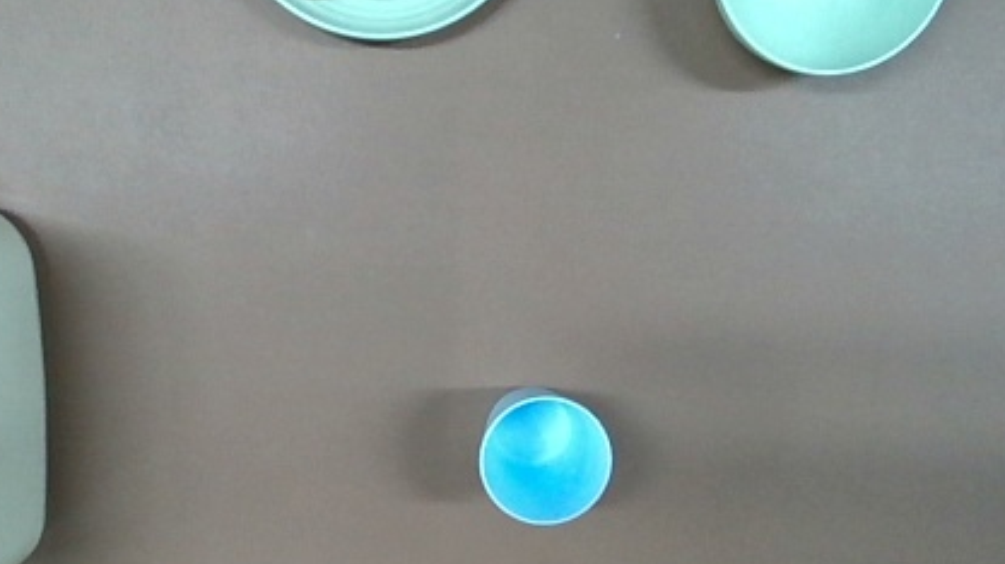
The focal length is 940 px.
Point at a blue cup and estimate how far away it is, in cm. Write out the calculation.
Pixel: (545, 454)
Edges: (480, 456), (610, 456)
Span in the image = 610 - 480 = 130 px
Physical span ≈ 8.4 cm
Distance = focal length · physical span / span in the image = 940 · 8.4 / 130 = 60.7 cm
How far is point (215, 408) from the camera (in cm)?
63.1
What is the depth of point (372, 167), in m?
0.604
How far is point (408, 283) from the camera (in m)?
0.614
